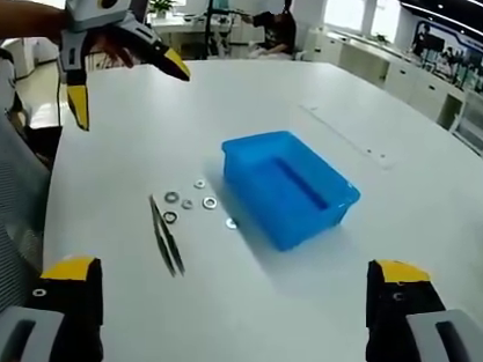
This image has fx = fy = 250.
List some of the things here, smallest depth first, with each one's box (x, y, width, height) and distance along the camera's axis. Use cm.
metal tweezers: [148, 195, 37, 81], 25.1 cm
blue plastic bin: [222, 132, 138, 119], 35.2 cm
white cabinet: [409, 72, 39, 51], 186.7 cm
white cabinet: [385, 62, 33, 41], 213.7 cm
white cabinet: [313, 36, 30, 30], 305.3 cm

